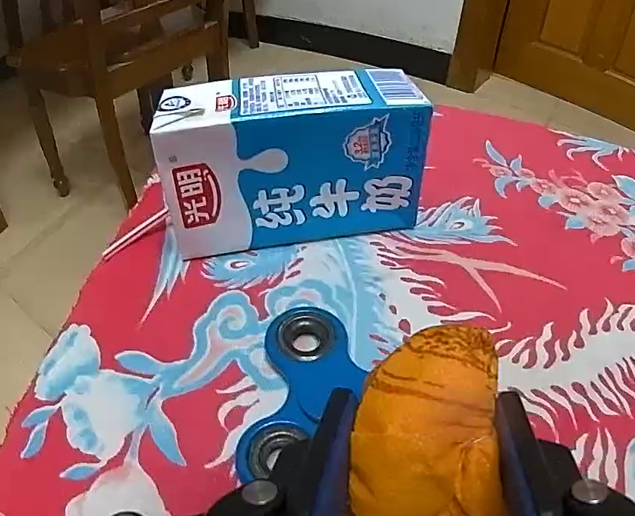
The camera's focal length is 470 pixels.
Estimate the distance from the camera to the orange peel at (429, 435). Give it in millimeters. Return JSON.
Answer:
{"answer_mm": 98}
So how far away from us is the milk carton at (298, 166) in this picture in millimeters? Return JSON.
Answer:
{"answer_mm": 181}
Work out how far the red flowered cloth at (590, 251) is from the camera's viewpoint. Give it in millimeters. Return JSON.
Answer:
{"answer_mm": 201}
